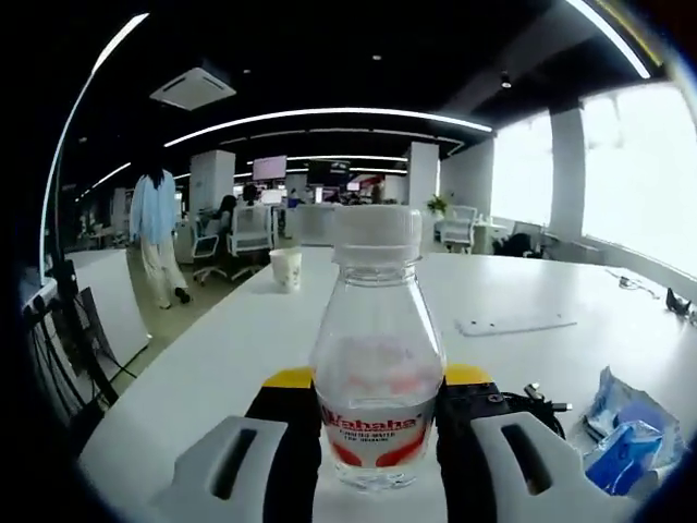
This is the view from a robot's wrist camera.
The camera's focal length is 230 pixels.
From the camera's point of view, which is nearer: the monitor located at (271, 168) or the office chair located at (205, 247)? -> the office chair
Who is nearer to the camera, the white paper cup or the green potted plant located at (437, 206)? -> the white paper cup
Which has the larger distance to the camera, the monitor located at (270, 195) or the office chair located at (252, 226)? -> the monitor
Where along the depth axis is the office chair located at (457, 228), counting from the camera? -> 3009 mm
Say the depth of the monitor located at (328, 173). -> 2967 mm
